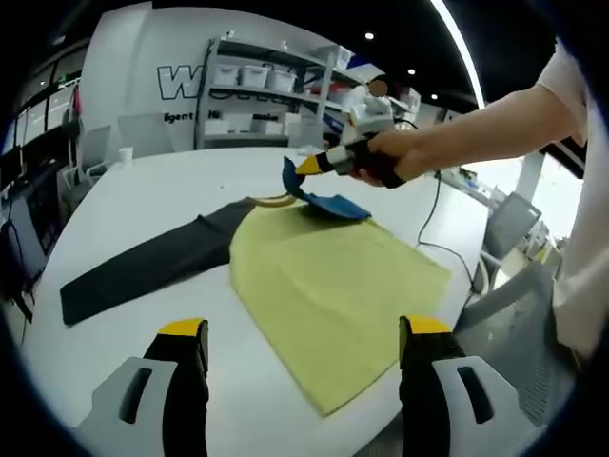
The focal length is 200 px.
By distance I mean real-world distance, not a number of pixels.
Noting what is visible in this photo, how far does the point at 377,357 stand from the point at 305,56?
9.018 ft

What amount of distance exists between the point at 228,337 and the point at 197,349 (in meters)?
0.135

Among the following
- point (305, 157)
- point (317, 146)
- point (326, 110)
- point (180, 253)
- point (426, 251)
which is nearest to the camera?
point (180, 253)

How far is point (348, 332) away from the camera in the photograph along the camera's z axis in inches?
8.49

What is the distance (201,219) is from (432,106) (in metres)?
6.052

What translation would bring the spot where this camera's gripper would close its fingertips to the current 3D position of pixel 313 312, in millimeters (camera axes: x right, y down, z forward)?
(9, 54, 110)

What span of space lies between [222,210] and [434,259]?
0.477 meters

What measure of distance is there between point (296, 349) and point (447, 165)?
310 millimetres

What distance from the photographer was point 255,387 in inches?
5.55

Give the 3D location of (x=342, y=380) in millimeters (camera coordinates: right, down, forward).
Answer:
(34, 154, 161)

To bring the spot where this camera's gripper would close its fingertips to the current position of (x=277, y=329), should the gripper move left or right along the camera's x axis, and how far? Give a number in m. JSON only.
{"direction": "left", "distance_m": 0.032}

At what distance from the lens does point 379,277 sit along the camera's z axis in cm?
31.3

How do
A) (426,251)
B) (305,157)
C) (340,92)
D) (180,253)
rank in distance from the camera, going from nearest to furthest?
(180,253)
(426,251)
(305,157)
(340,92)

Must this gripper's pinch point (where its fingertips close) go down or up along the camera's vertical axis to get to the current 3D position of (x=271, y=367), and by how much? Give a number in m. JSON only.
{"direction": "down", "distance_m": 0.088}

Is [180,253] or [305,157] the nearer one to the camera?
[180,253]

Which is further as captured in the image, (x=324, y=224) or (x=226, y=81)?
(x=226, y=81)

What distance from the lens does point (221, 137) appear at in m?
1.844

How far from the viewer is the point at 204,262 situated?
26.5 centimetres

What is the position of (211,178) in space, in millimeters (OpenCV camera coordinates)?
(-301, -154, 565)

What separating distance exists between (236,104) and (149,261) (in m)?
2.681

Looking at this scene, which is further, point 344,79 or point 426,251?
point 344,79

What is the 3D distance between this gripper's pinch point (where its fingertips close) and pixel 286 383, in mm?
104

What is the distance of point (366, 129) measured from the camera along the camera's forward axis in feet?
0.930

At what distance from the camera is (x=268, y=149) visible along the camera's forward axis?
1.083 m

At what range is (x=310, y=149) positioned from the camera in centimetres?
108.5

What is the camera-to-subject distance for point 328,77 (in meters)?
2.120

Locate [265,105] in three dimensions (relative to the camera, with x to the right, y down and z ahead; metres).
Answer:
(-0.619, -1.745, 2.449)
